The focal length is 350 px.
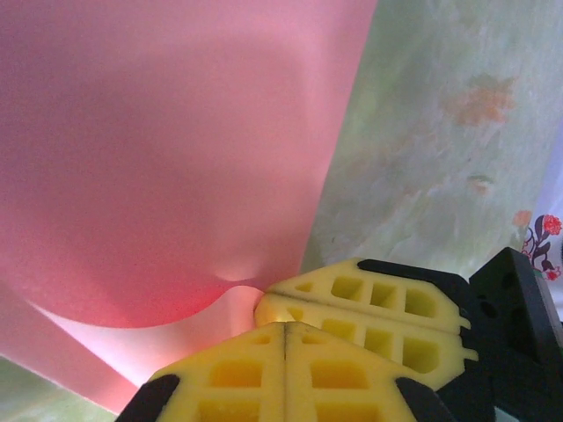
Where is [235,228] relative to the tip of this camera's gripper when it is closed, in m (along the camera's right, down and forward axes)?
(-0.016, -0.024, 0.013)

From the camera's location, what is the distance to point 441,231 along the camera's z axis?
24.6 cm

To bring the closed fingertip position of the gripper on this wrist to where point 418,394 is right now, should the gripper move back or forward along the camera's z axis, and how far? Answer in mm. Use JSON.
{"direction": "back", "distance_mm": 37}

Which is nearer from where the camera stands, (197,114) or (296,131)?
(197,114)

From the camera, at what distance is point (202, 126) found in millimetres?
92

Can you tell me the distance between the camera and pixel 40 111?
0.07 meters

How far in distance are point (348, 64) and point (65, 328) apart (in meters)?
0.12

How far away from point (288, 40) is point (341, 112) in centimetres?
3.8

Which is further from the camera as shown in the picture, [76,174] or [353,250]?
[353,250]

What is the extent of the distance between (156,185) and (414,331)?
0.09 metres

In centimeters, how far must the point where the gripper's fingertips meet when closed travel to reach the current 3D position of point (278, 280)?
3.4

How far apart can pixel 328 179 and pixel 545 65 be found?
345 millimetres

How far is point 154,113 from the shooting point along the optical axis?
0.08m

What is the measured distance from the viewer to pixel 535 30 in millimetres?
286

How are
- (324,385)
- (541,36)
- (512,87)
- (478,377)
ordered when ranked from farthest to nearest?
(541,36), (512,87), (478,377), (324,385)

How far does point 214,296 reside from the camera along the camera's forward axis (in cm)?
10.9

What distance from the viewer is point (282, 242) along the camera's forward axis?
0.13m

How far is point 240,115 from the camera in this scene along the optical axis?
99 millimetres

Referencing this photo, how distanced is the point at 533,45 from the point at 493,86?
93 millimetres

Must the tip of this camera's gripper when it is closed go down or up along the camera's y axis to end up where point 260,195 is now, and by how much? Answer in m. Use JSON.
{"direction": "up", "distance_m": 0.035}

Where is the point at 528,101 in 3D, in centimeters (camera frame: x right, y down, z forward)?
(23.6, -10.5, 32.7)

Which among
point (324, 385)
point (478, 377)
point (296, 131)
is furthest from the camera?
point (296, 131)

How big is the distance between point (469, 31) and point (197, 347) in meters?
0.22

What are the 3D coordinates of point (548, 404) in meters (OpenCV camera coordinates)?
(0.069, 0.050, 0.089)

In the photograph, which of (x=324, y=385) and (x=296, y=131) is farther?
(x=296, y=131)

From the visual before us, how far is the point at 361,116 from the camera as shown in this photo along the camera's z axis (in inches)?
5.62

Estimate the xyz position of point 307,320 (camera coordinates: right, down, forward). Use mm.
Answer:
(8, 35, 109)
